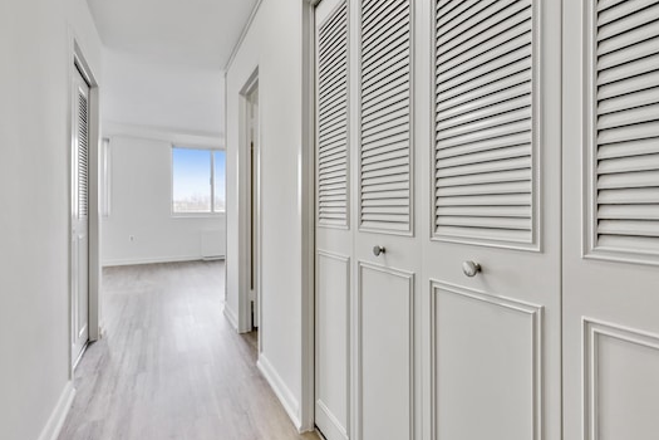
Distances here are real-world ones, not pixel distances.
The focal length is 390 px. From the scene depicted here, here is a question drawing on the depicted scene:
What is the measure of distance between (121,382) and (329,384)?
60.2 inches

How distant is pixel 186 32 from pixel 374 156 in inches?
107

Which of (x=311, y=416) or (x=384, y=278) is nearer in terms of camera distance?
(x=384, y=278)

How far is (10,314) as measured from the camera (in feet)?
4.92

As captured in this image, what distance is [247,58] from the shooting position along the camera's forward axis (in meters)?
3.16

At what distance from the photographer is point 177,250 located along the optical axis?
27.1 ft

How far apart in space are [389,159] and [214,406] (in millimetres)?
1750

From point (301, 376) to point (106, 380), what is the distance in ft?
4.81

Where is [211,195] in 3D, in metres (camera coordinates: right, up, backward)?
(-2.52, 0.53, -8.59)

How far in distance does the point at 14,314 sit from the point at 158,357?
1592 mm

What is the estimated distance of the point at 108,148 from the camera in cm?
758

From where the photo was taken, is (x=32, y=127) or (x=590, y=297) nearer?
(x=590, y=297)

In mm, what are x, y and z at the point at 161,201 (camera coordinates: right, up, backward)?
(-3368, 373, -8094)

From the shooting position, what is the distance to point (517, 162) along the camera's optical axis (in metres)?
0.85

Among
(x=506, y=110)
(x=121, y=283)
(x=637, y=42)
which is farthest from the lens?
(x=121, y=283)

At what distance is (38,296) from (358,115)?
5.32ft

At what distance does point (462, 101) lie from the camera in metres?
1.00

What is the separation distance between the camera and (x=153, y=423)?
6.81 ft

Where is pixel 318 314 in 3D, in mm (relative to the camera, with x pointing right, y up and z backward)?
(-52, -460, -1930)

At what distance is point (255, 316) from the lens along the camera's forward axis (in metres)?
3.68

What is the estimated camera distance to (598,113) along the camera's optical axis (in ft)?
2.23

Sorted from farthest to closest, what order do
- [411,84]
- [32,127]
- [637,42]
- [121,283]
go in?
1. [121,283]
2. [32,127]
3. [411,84]
4. [637,42]

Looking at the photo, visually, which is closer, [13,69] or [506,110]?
[506,110]
